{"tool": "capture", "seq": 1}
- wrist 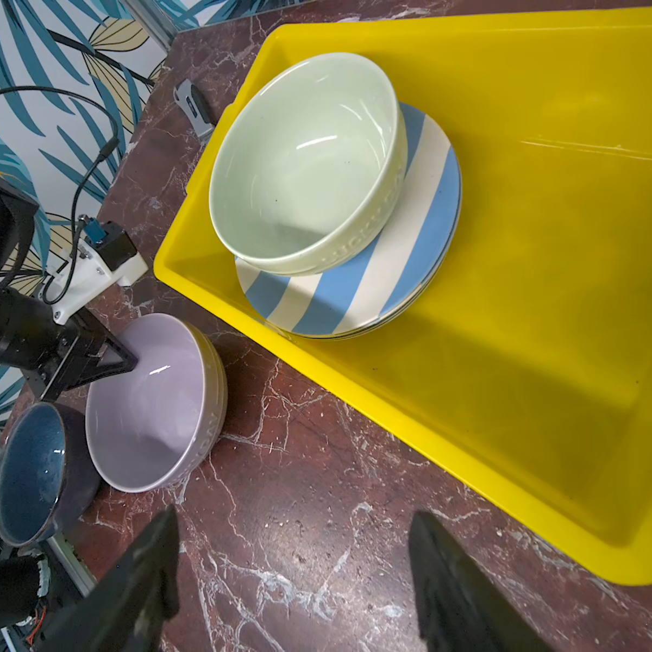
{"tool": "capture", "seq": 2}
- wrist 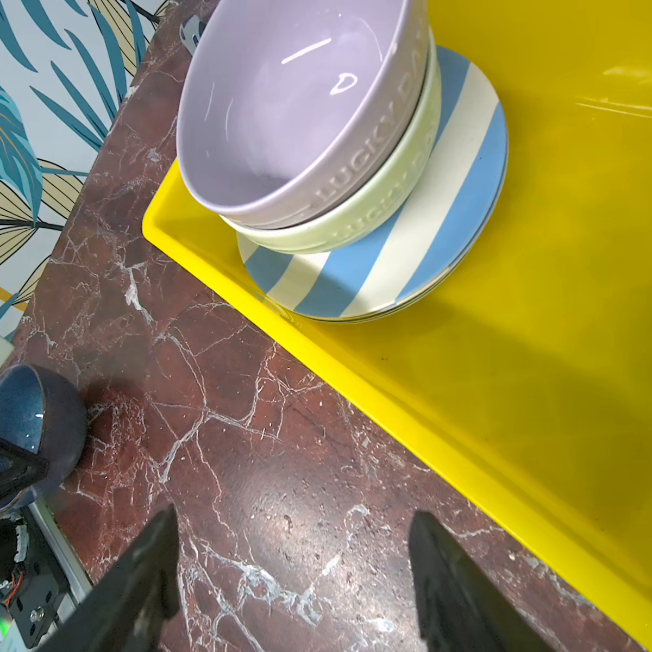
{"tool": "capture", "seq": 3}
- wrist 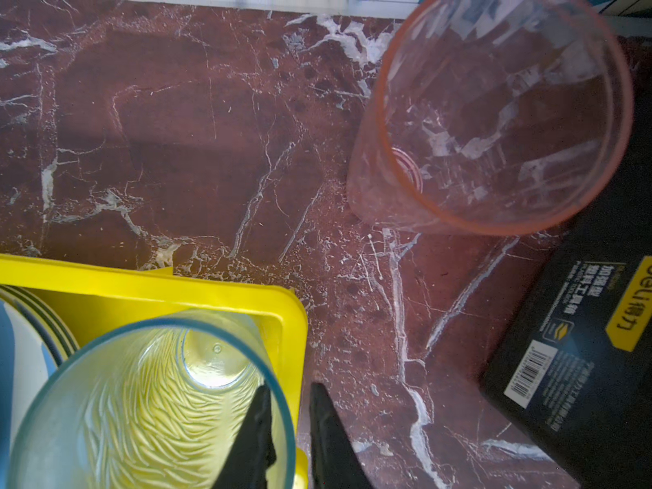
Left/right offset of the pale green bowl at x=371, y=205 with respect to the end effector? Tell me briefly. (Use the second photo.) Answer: Should be 4.5 cm to the right.
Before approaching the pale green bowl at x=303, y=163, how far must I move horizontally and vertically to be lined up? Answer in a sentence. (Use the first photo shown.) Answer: Adjust 1.6 cm to the right and 5.5 cm up.
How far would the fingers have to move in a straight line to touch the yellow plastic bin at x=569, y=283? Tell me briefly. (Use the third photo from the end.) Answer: roughly 26.1 cm
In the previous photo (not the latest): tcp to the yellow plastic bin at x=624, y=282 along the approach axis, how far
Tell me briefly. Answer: About 13.5 cm, forward only.
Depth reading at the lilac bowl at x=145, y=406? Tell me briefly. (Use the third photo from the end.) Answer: 41.4 cm from the camera.
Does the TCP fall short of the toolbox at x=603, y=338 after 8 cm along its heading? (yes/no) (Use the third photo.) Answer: No
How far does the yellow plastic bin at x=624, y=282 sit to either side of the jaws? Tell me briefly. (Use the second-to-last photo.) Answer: Estimate: 19.8 cm to the right.
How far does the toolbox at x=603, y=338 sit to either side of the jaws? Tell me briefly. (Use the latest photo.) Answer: Around 18.0 cm to the right.
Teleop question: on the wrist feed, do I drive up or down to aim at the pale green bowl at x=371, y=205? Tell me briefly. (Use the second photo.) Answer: Needs to go up.
